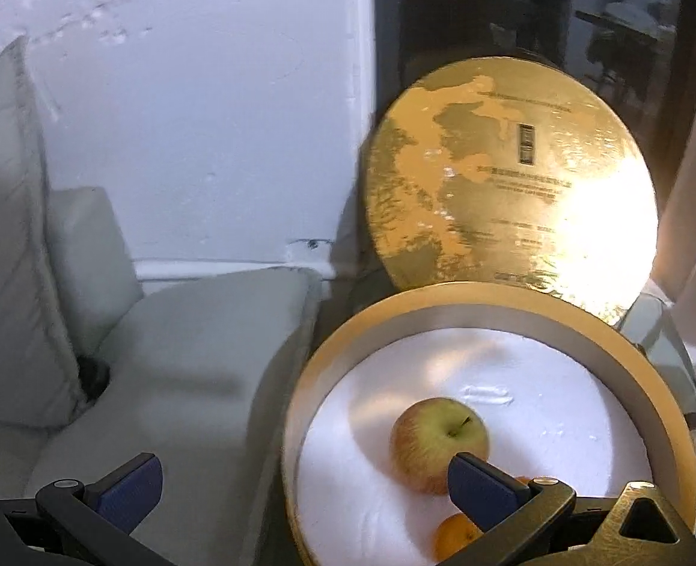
Give the pixel coordinates of a round gold box.
=> (665, 419)
Any apple in view?
=> yes
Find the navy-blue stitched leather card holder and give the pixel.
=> not visible
Using depth, how far is pixel (3, 221) from pixel (102, 551) (inches)? Digits only.
=> 17.2
Point to the white wall.
=> (153, 77)
